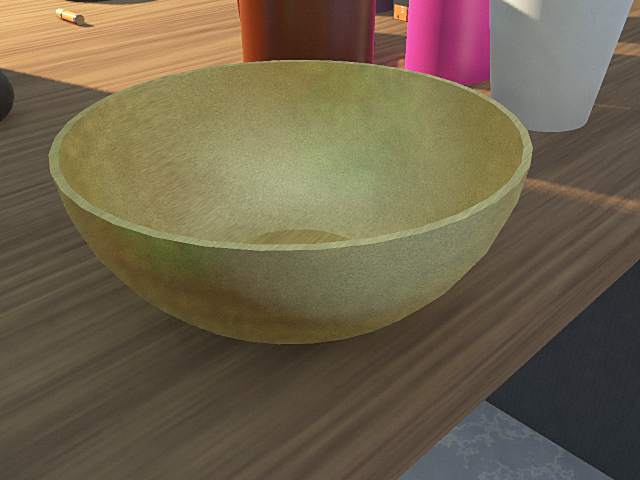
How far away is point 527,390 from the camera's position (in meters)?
1.346

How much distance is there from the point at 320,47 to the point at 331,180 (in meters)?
0.120

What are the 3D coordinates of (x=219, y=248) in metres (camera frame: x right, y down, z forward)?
(-0.027, 0.002, 0.173)

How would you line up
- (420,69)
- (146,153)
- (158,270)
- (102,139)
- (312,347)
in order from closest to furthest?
(158,270), (312,347), (102,139), (146,153), (420,69)

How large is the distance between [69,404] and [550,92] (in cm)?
32.6

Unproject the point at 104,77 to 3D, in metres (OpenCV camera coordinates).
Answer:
(-0.172, -0.130, 0.521)

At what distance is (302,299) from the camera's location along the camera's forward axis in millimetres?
184

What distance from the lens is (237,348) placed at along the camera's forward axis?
0.797 ft

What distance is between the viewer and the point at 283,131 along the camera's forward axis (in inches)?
12.80

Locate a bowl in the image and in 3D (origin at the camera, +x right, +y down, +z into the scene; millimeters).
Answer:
(291, 188), at (-14, -25, 322)

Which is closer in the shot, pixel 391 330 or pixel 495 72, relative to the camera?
pixel 391 330

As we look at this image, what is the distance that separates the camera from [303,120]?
12.80 inches

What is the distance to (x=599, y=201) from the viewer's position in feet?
1.114

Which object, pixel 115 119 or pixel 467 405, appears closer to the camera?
pixel 467 405

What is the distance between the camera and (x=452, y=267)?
0.199m

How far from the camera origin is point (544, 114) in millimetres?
413

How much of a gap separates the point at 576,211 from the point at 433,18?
216 millimetres

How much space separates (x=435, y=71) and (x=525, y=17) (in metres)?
0.119
